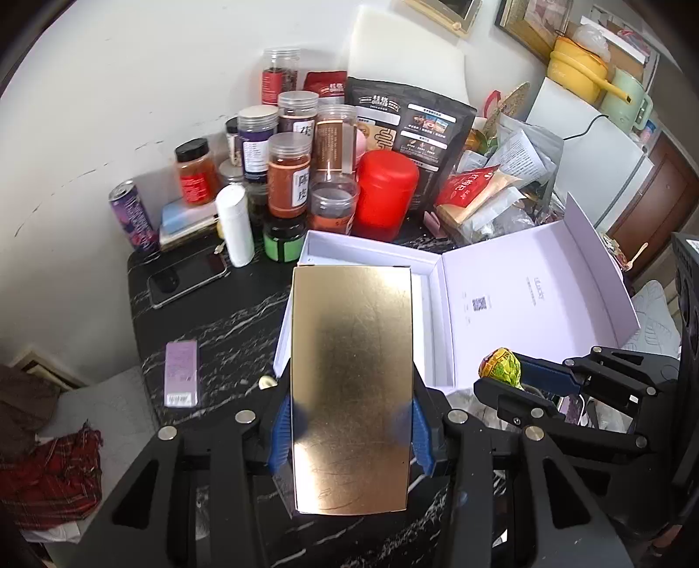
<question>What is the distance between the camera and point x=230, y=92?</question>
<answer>31.3 centimetres</answer>
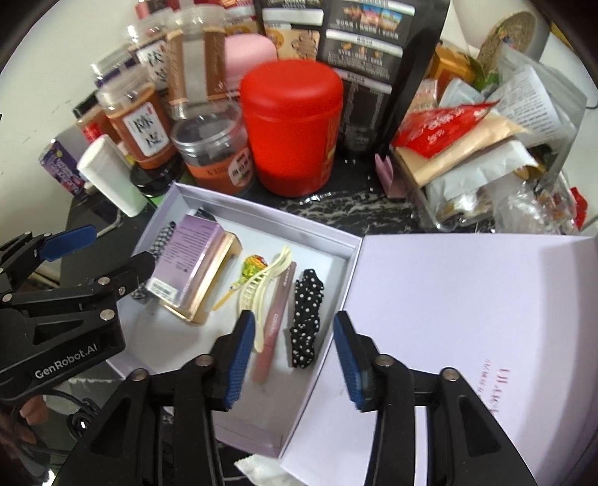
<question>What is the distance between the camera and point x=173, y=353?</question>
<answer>22.0 centimetres</answer>
